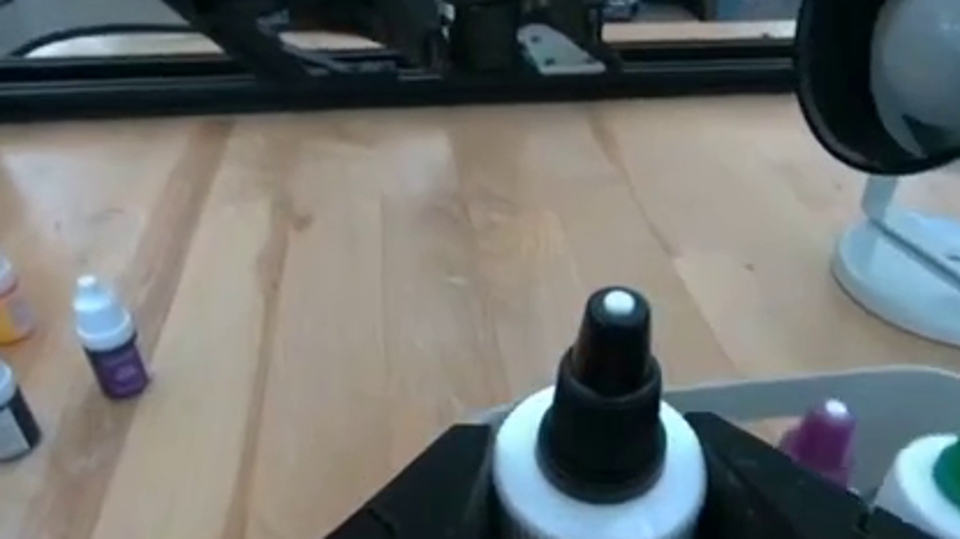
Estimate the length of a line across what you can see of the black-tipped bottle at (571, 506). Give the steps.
Real size ≈ 2.3 cm
Edge pixels: (499, 505), (698, 509)
Size in the image = √((698 - 499)² + (509 - 505)²) = 199 px
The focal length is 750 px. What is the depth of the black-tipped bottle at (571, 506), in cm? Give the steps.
Distance from the camera = focal length × real size / size in the image = 750 × 2.3 / 199 = 8.7 cm
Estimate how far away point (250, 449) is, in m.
0.266
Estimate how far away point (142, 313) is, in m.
0.328
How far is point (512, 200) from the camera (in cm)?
41.8
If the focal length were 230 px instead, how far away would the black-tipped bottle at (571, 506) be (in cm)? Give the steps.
Distance from the camera = focal length × real size / size in the image = 230 × 2.3 / 199 = 2.7 cm
